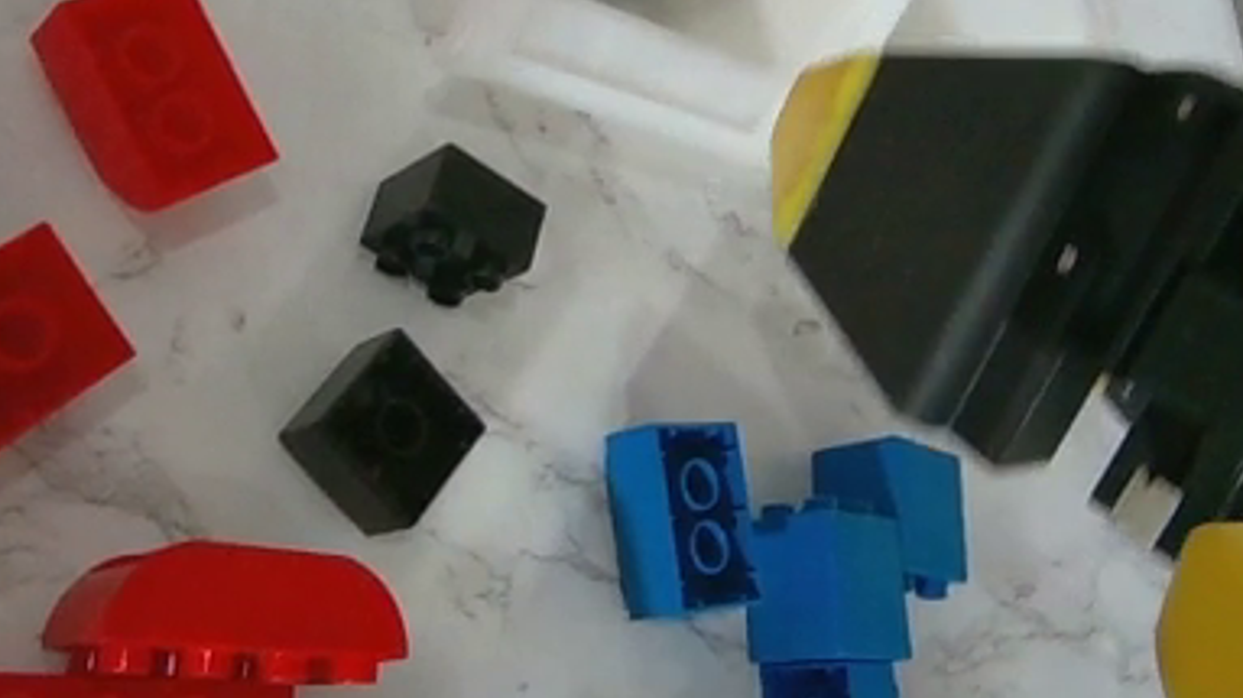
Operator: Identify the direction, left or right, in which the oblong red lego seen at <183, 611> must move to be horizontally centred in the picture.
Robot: right
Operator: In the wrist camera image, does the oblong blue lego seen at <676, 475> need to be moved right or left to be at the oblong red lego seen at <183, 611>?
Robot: left
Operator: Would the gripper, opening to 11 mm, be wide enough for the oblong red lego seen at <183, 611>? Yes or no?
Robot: no
